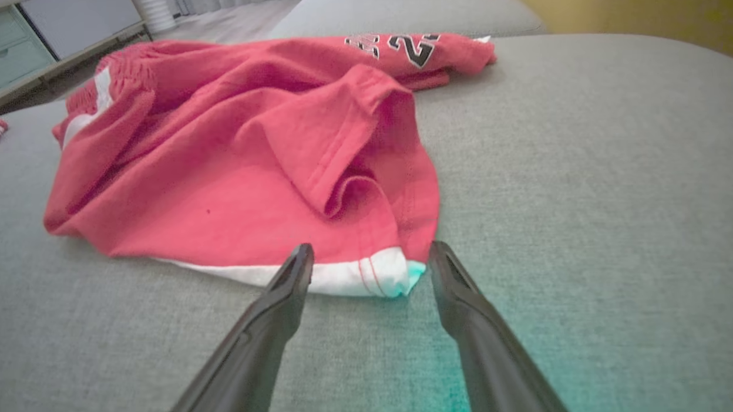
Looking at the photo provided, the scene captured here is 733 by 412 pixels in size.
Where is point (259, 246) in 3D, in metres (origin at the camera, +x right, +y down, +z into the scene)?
(-0.049, 0.019, 0.132)

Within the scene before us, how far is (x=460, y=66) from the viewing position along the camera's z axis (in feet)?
0.725

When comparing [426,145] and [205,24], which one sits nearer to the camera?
[426,145]

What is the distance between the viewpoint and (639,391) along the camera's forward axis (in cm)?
8.9

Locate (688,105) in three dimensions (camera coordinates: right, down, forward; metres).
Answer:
(0.225, -0.071, 0.196)

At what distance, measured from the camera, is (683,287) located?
0.354 ft

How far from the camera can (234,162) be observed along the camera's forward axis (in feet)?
0.561

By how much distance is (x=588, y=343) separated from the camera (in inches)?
3.91

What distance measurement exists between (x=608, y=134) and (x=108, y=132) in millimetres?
294

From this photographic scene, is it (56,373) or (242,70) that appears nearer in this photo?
(56,373)

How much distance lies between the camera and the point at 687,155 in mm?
158

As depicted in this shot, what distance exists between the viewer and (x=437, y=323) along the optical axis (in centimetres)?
10.9

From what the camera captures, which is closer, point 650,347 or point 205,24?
point 650,347

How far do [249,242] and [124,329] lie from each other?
0.212 ft

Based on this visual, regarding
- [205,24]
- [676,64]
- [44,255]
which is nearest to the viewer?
[44,255]

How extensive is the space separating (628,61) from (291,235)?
0.330 m

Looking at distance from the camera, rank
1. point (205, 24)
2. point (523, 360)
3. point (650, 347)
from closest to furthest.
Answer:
1. point (523, 360)
2. point (650, 347)
3. point (205, 24)

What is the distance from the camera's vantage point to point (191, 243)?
140 millimetres

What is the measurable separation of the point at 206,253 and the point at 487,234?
0.131m

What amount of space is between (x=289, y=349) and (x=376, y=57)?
18.6 cm

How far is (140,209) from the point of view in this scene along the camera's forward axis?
152 millimetres

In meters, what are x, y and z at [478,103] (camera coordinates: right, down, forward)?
(0.079, -0.072, 0.210)

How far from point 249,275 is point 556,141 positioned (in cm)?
18.3
